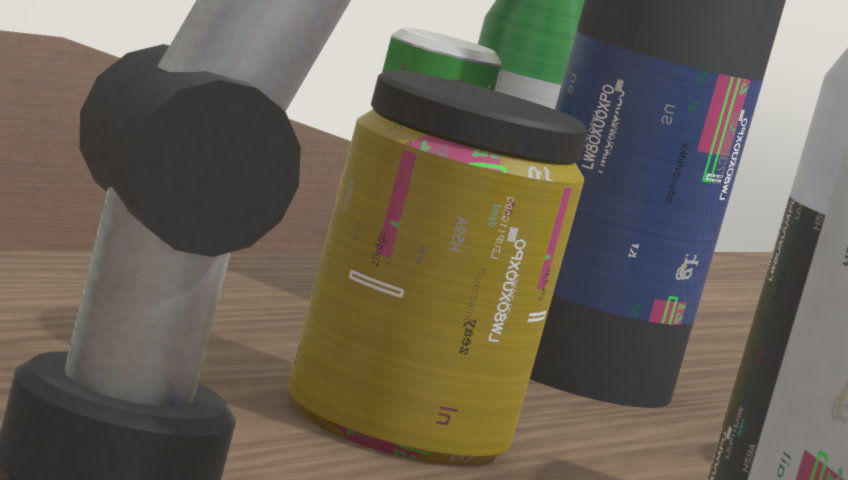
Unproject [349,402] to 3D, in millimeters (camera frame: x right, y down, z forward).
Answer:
(-28, 60, 888)

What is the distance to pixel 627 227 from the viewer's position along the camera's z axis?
1.06 meters

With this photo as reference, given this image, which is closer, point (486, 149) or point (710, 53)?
point (486, 149)

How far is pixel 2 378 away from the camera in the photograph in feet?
2.81

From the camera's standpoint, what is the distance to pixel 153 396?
736mm

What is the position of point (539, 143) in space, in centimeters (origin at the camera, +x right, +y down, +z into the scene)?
(4.2, -3.5, 87.6)

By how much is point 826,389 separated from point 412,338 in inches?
11.62

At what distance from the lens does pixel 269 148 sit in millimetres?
720

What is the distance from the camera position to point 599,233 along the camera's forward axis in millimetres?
1065

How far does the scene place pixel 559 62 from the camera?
1254 mm

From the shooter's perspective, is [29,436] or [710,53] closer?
[29,436]

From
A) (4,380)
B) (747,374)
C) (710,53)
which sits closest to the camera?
(747,374)

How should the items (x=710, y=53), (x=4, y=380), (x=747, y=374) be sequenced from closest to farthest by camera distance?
(x=747, y=374) → (x=4, y=380) → (x=710, y=53)

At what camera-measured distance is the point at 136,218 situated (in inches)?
28.32

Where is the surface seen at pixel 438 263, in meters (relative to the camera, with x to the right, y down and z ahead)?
(0.005, 0.009, 0.874)

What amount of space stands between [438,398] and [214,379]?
0.10 meters

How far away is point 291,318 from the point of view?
1.08 m

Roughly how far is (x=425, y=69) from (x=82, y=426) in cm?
41.0

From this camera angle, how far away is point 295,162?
72.5 centimetres

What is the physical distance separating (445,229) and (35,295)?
0.21 meters

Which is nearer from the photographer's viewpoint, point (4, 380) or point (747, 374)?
point (747, 374)

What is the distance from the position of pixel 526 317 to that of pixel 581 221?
0.593ft

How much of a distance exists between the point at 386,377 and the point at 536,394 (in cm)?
18.6
